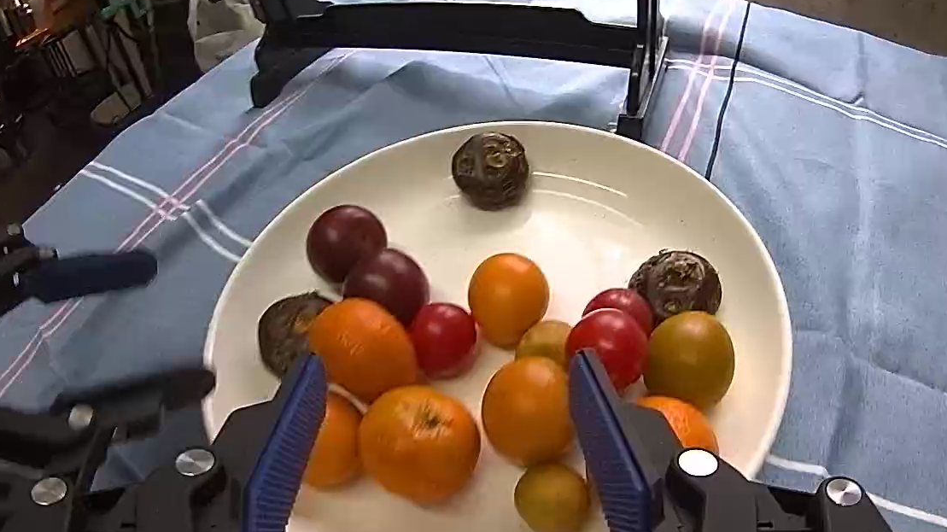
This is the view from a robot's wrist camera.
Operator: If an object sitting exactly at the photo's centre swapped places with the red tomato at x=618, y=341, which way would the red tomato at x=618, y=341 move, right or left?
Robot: left
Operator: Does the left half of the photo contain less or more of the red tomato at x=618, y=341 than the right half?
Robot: less
